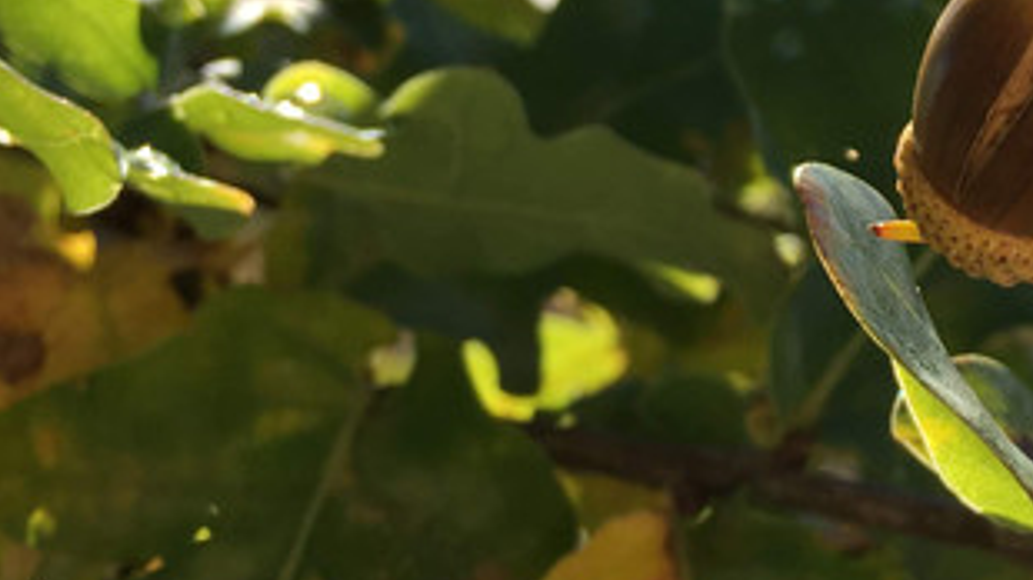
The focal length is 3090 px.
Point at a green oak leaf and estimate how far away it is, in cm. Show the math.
Location: (514, 198)
Edges: (308, 171), (768, 238)
Size in pixels = √((768 - 308)² + (238 - 171)²) = 465 px
Physical size ≈ 4.2 cm
Depth = focal length × physical size / size in pixels = 3090 × 4.2 / 465 = 27.9 cm
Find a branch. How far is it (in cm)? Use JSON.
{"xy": [801, 491], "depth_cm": 27.7}
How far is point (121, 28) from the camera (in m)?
0.255
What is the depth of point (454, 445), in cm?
27.4
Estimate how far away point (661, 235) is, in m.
0.283
